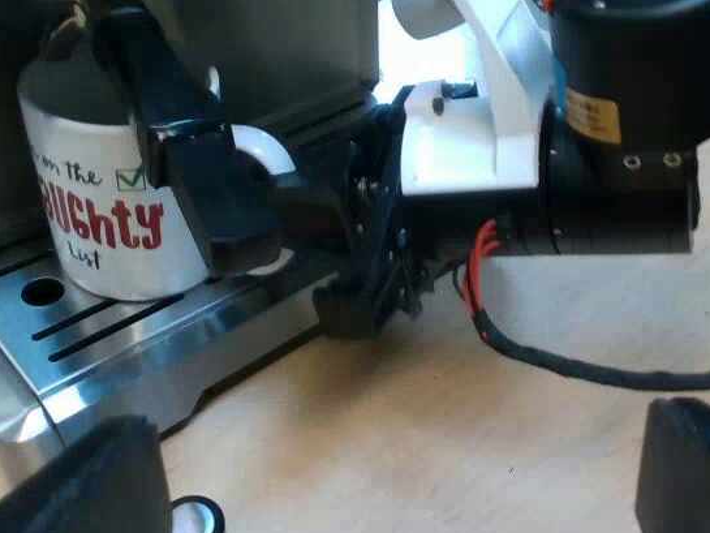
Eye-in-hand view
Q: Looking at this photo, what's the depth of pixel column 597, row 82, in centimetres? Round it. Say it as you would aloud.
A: twenty-five centimetres
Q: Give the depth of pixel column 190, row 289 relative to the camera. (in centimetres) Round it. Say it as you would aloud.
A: thirty-eight centimetres
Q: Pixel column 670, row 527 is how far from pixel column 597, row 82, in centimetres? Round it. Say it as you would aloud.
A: seventeen centimetres
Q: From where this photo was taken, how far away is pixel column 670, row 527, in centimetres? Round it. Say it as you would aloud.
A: eleven centimetres
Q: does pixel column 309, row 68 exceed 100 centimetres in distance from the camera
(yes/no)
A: no
